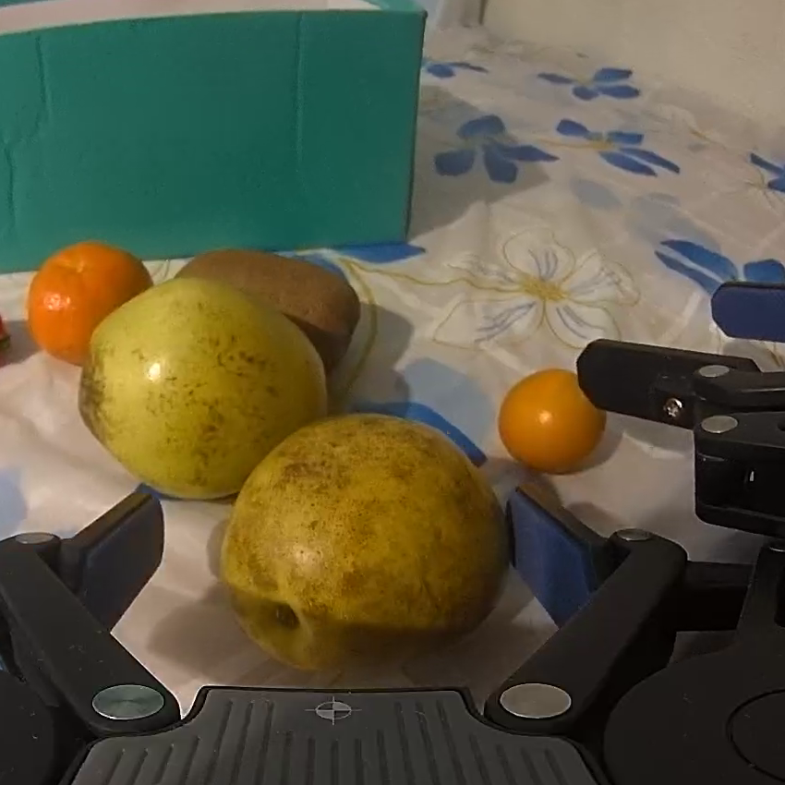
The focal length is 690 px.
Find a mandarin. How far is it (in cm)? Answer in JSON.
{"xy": [85, 298], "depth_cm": 22.2}
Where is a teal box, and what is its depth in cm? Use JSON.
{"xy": [108, 132], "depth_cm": 26.1}
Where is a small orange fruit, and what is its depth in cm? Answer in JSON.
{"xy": [551, 418], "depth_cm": 19.0}
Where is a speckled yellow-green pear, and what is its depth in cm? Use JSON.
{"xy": [367, 543], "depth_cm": 11.3}
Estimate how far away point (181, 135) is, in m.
0.268
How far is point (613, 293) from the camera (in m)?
0.293
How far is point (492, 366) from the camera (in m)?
0.248
